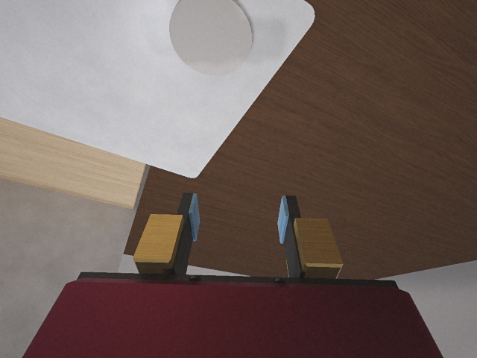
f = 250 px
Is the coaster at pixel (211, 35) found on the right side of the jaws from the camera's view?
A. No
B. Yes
A.
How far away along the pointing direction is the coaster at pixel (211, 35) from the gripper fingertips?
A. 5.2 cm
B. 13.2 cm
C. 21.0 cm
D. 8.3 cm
C.
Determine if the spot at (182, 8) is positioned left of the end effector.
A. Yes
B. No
A.
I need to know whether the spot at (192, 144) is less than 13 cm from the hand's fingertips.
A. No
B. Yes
A.
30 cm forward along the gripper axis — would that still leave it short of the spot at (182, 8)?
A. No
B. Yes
A.
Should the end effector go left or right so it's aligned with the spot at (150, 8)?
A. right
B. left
B.
